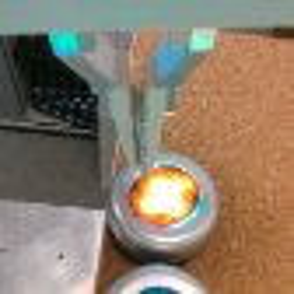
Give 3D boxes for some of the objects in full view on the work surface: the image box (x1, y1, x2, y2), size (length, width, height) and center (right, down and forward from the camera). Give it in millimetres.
round silver container: [105, 150, 217, 262]; [66, 63, 40]; [10, 43, 234] mm

